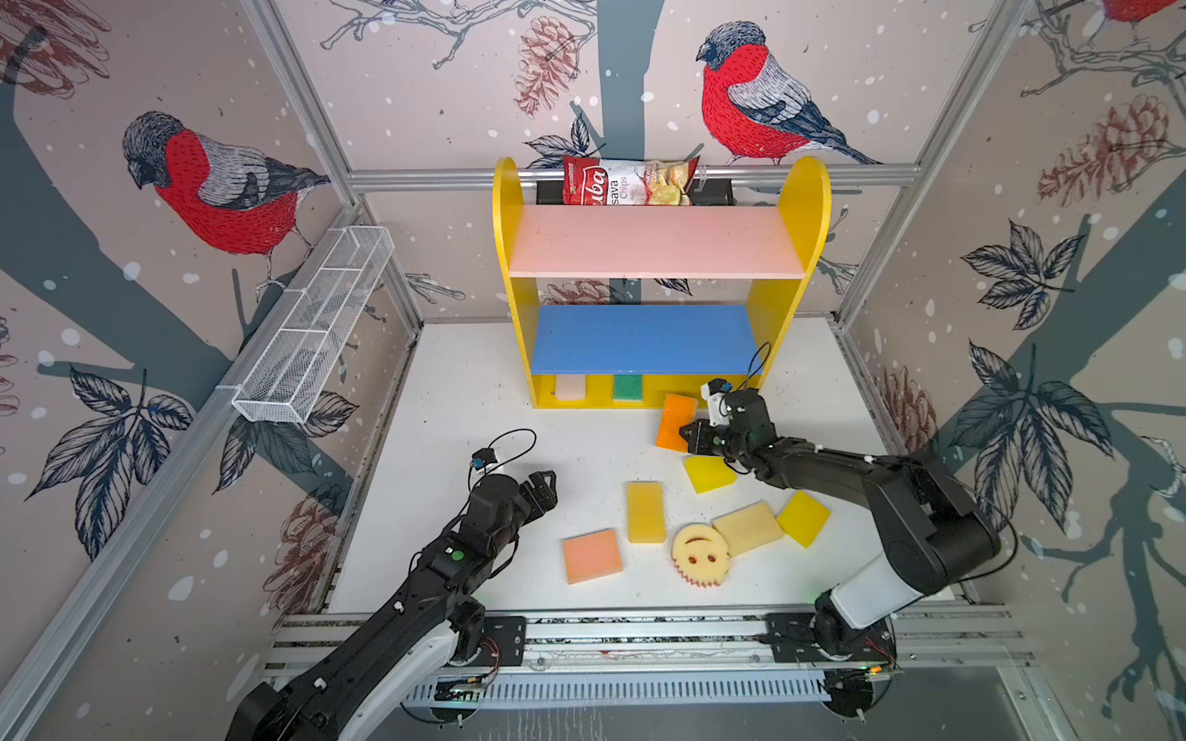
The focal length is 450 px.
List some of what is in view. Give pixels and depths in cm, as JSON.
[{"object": "salmon pink sponge", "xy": [594, 553], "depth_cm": 83.5}, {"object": "white wire mesh basket", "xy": [283, 383], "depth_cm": 70.7}, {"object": "yellow rectangular sponge", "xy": [646, 501], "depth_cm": 90.5}, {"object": "smiley face sponge", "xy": [700, 554], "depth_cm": 81.4}, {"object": "red chips bag", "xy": [586, 179], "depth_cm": 87.8}]
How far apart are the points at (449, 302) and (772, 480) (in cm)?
93.2
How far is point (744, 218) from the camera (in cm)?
83.7
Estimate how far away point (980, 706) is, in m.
0.698
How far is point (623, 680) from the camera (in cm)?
71.6
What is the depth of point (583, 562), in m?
0.824
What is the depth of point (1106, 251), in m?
0.595
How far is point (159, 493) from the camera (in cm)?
53.7
